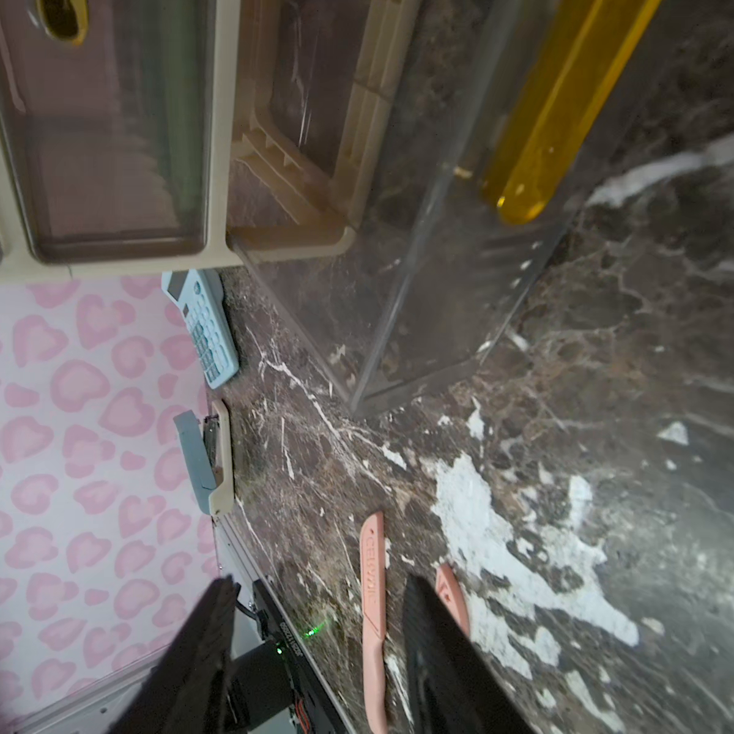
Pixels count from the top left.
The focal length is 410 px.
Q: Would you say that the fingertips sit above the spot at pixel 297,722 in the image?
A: Yes.
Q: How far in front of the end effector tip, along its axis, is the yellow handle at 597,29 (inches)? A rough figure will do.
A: 1 in along the approach axis.
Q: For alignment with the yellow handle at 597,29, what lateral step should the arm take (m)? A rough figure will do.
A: Approximately 0.05 m right.
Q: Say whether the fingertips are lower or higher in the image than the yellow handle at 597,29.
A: The fingertips are lower in the image.
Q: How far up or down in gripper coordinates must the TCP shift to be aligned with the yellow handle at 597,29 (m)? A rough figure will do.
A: Move 0.11 m up.
